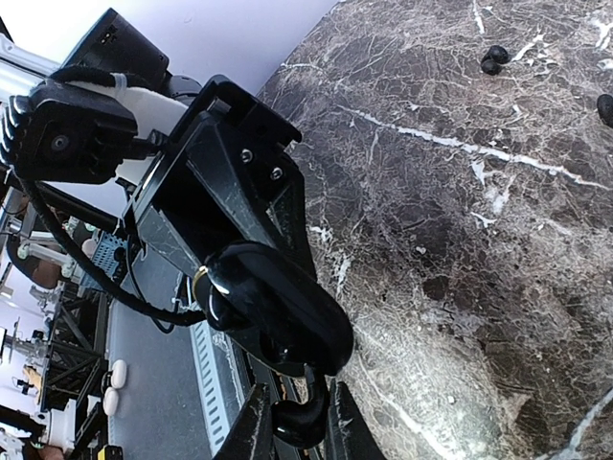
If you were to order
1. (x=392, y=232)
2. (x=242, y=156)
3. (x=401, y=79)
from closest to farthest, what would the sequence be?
(x=242, y=156) < (x=392, y=232) < (x=401, y=79)

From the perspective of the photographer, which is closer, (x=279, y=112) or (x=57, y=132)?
(x=57, y=132)

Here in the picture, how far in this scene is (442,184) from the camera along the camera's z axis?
210 millimetres

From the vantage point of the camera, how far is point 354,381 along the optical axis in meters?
0.20

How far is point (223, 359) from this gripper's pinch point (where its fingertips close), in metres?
0.24

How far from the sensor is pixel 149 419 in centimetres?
37.2

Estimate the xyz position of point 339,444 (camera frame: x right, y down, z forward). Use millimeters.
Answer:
(9, 47, 61)

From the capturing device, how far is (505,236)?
16.3 cm

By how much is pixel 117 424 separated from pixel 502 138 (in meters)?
0.67

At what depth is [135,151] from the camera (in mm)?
135

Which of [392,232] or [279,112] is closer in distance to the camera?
[392,232]

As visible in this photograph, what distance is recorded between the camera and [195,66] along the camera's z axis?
0.52 m

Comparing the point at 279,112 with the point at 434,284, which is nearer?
the point at 434,284

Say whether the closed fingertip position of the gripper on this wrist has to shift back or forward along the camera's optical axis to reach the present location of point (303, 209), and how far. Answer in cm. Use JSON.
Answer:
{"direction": "forward", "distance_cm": 6.6}

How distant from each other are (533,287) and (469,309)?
3.8cm

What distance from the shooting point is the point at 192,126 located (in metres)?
0.14

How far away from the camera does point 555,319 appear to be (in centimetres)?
12.5

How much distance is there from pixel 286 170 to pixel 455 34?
0.781 feet

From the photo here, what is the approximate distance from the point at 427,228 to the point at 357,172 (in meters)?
0.09

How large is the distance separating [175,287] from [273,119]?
0.37m

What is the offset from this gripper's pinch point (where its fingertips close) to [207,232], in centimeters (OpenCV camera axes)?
(-4.4, -5.1, 6.1)

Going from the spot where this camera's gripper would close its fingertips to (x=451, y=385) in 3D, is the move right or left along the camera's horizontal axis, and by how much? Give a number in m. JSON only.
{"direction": "right", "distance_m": 0.084}

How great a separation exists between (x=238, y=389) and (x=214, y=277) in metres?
0.22

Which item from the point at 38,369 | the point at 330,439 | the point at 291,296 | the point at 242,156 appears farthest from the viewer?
the point at 38,369

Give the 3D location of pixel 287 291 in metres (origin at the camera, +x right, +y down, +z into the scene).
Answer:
(-0.003, 0.017, 0.089)

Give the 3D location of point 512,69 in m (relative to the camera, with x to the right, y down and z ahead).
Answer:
(0.164, -0.123, 0.192)

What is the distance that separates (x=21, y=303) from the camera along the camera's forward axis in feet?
8.42
